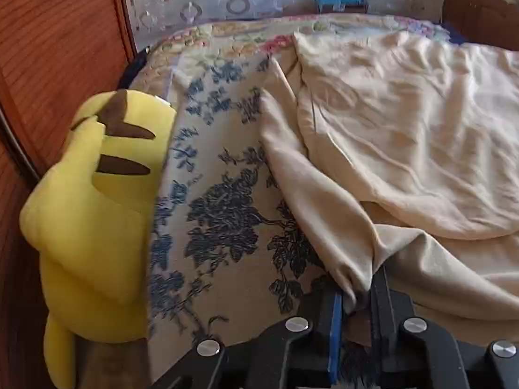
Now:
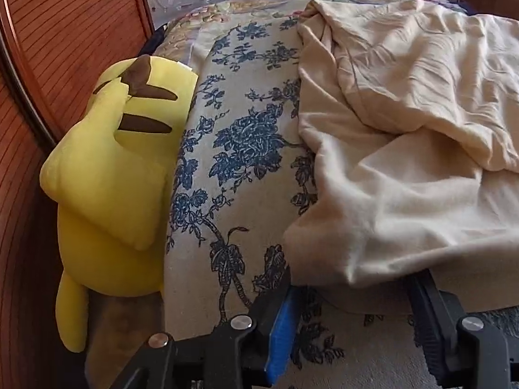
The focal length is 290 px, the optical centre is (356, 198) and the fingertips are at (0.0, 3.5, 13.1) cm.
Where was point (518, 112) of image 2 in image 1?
[502, 168]
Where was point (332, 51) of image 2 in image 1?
[297, 90]
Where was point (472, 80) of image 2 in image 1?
[452, 128]
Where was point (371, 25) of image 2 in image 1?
[345, 63]
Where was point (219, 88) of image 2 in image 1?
[191, 146]
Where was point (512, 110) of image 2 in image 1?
[495, 166]
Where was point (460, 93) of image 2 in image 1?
[436, 144]
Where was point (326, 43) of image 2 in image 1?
[292, 81]
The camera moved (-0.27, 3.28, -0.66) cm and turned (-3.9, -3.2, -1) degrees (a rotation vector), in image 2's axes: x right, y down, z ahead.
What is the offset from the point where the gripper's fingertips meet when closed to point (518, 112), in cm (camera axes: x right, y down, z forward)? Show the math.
Same point in image 1: (502, 168)
Lens distortion: too large to triangulate
Estimated depth: about 18.5 cm
Right of the camera: about 12.1 cm
Down from the camera: about -6.4 cm
From the fingertips = (right, down, depth) - fingertips = (12.1, -6.4, 18.5) - (0.0, 3.5, 13.1) = (12.1, -9.9, 5.4) cm
Would the fingertips close on that exact spot? no
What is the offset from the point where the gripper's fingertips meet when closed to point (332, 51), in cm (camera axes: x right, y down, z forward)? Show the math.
Same point in image 1: (297, 90)
Lens distortion: too large to triangulate
Estimated depth: about 21.8 cm
Right of the camera: about -2.0 cm
Down from the camera: about -12.2 cm
From the fingertips = (right, down, depth) - fingertips = (-2.0, -12.2, 21.8) - (0.0, 3.5, 13.1) = (-2.0, -15.7, 8.7) cm
Would the fingertips close on that exact spot? no
